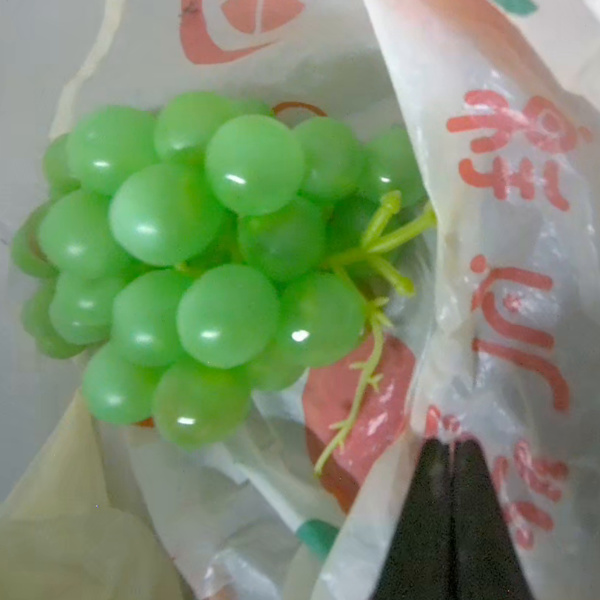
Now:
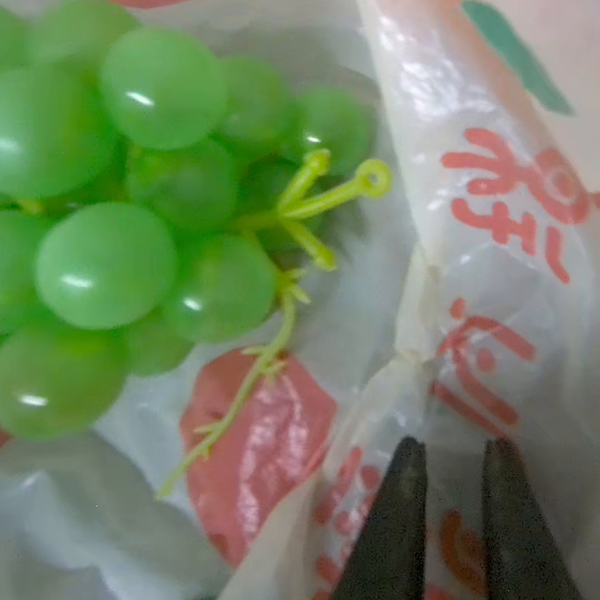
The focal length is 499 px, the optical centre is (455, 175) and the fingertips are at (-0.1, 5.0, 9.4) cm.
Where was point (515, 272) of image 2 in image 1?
[522, 217]
